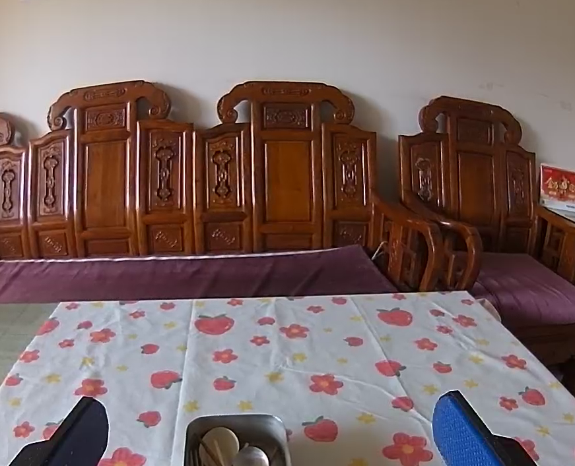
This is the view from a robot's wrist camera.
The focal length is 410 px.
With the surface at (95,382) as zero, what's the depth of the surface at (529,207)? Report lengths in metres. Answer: About 1.04 m.
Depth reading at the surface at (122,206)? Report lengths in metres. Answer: About 1.47 m.
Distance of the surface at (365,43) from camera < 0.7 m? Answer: No.
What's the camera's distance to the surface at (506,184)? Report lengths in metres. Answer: About 1.61 m.
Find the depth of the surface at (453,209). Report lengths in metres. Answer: About 1.59 m.
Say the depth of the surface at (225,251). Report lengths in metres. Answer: About 1.52 m.
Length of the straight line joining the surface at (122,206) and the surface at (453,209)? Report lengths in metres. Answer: About 1.33 m.
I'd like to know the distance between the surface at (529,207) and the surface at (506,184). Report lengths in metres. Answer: About 0.16 m.
